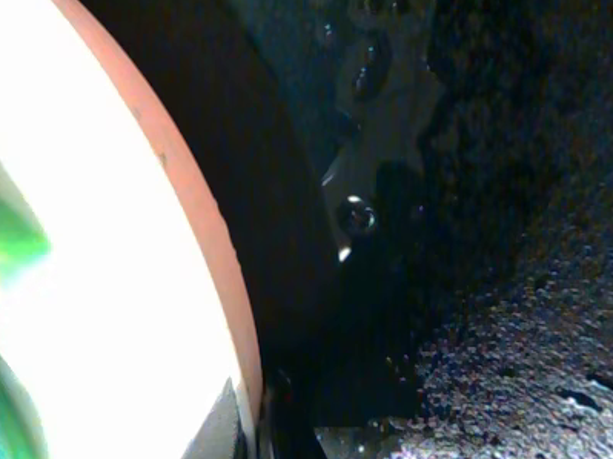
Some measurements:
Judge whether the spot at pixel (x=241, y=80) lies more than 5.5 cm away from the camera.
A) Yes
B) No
A
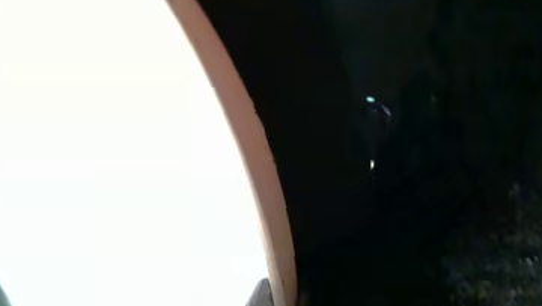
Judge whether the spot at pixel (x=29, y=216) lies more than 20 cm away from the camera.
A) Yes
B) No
B
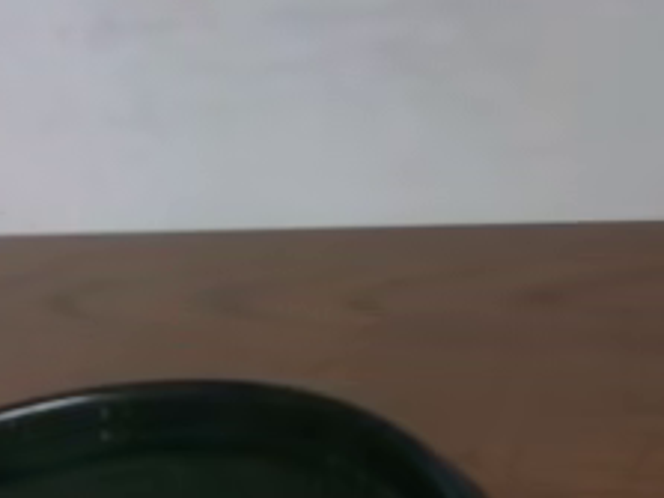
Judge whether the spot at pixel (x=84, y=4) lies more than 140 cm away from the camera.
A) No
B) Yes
A
